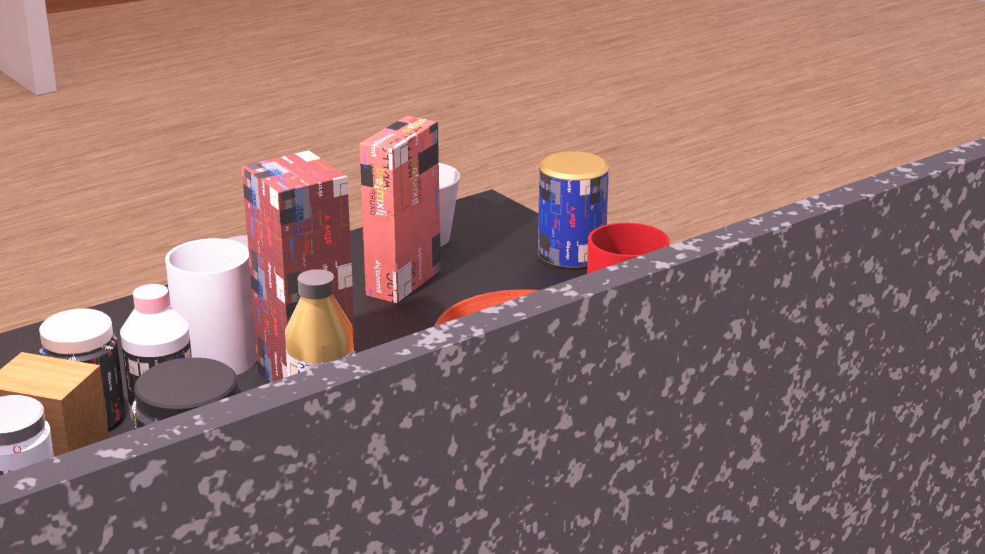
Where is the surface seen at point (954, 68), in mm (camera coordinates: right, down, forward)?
(1298, -586, 4392)

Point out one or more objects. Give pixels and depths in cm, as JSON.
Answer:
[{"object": "box", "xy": [400, 207], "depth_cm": 157.2}]

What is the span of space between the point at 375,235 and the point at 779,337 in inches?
30.05

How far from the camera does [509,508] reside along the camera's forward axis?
2.601ft

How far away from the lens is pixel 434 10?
491.0 centimetres

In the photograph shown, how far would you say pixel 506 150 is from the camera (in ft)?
12.57

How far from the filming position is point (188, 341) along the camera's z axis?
1.38 metres

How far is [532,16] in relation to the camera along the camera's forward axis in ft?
15.92

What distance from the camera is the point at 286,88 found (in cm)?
425.3

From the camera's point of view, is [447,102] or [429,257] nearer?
[429,257]

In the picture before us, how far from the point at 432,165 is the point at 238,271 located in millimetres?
268

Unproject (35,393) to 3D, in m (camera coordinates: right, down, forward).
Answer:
(-0.376, 0.096, 1.287)

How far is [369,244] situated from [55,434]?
41.5cm

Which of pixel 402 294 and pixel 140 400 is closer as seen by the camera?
pixel 140 400

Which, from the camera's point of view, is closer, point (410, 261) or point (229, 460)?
point (229, 460)

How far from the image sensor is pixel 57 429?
50.86 inches

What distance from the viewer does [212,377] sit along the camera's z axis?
1278 millimetres

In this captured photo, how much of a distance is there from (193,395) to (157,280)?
198.7cm
